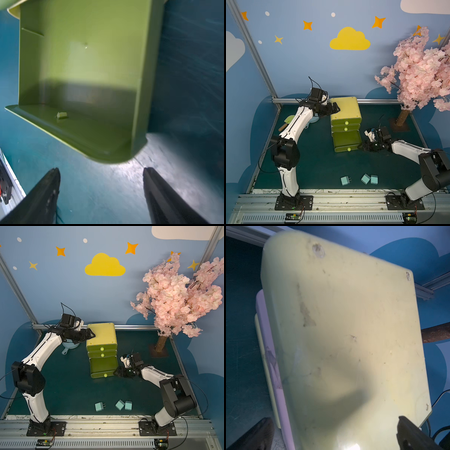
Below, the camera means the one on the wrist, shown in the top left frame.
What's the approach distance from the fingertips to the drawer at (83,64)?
10.8 centimeters

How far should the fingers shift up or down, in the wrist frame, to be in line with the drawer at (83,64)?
Up by 6.4 centimeters

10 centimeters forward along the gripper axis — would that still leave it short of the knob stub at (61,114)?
No

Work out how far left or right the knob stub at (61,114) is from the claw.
Left by 4.7 centimeters

